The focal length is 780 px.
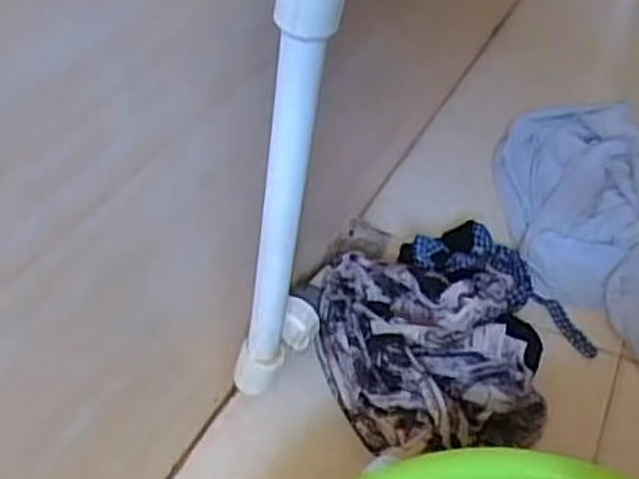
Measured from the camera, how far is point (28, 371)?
0.425 m

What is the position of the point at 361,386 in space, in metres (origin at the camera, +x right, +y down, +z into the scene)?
(0.034, 0.118, 0.626)

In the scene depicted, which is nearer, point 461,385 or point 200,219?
point 200,219

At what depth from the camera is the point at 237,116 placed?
0.555m

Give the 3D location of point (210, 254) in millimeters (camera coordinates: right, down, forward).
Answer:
(-81, 11, 581)

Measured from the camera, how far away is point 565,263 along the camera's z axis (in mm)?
797

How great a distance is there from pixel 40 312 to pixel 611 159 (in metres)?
0.705

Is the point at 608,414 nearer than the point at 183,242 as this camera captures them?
No

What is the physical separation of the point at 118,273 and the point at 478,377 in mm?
306

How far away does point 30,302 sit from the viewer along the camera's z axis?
1.329 feet

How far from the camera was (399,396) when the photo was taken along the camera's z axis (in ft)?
1.982

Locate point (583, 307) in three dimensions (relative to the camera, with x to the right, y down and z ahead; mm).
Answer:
(259, 67, 761)

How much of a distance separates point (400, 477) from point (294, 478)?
0.513 ft

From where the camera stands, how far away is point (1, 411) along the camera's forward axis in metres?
0.420

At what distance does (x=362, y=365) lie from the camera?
63.1 centimetres

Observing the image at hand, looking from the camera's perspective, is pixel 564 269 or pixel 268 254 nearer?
pixel 268 254

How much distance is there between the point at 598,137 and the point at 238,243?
21.29 inches

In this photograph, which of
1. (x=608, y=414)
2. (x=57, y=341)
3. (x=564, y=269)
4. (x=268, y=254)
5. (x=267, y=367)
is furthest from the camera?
(x=564, y=269)

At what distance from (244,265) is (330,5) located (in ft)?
0.891

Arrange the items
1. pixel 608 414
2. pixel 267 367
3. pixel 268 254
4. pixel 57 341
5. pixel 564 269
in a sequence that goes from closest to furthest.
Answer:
1. pixel 57 341
2. pixel 268 254
3. pixel 267 367
4. pixel 608 414
5. pixel 564 269

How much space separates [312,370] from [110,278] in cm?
27.3

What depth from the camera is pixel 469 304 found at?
0.649 m

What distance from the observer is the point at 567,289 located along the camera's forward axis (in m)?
0.774
